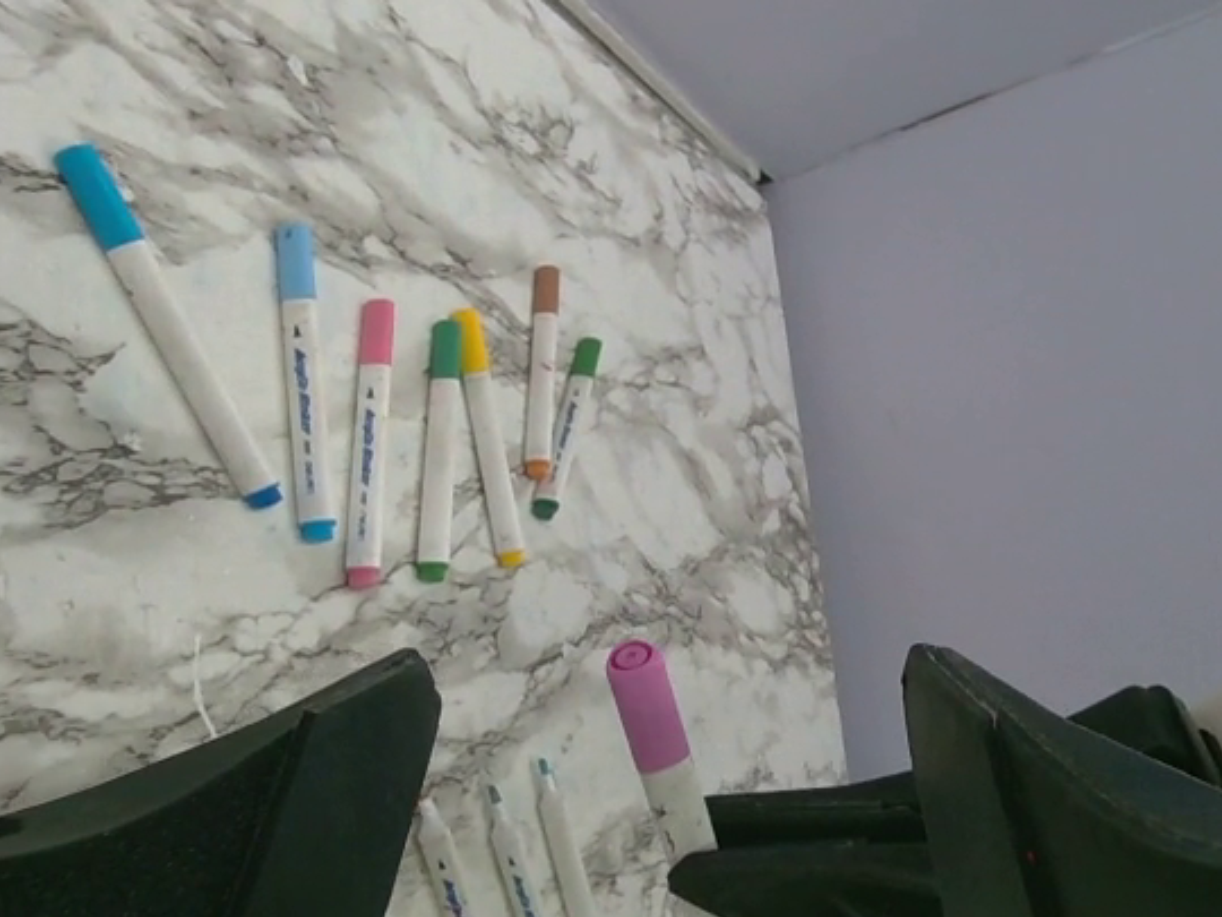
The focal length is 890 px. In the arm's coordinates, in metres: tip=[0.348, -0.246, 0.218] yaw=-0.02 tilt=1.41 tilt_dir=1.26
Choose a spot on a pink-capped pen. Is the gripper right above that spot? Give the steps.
Pink-capped pen: pixel (376, 315)
Spot straight below the gripper: (31, 755)
Offset right in the picture ≈ 0.078 m
Offset up in the picture ≈ 0.190 m
Picture right, in the arm's axes = (cos(yaw), sin(yaw)) = (cos(-0.02), sin(-0.02)) = (1.000, -0.020)
Picture up, in the arm's axes = (-sin(yaw), cos(yaw)) = (0.020, 1.000)
Move = offset right · picture right + offset up · picture up = 0.078 · (1.000, -0.020) + 0.190 · (0.020, 1.000) = (0.082, 0.188) m
New position = tip + move = (0.348, -0.246) + (0.082, 0.188) = (0.430, -0.058) m
Distance to move = √(0.082² + 0.188²) = 0.205 m
Lined up (within 0.02 m)? 0.205 ≥ 0.02, so no
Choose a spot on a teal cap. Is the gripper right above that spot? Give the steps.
Teal cap: pixel (589, 349)
Spot straight below the gripper: (31, 755)
Offset right in the picture ≈ 0.219 m
Offset up in the picture ≈ 0.255 m
Picture right, in the arm's axes = (cos(yaw), sin(yaw)) = (cos(-0.02), sin(-0.02)) = (1.000, -0.020)
Picture up, in the arm's axes = (-sin(yaw), cos(yaw)) = (0.020, 1.000)
Move = offset right · picture right + offset up · picture up = 0.219 · (1.000, -0.020) + 0.255 · (0.020, 1.000) = (0.224, 0.251) m
New position = tip + move = (0.348, -0.246) + (0.224, 0.251) = (0.572, 0.005) m
Distance to move = √(0.224² + 0.251²) = 0.336 m
Lined up (within 0.02 m)? 0.336 ≥ 0.02, so no
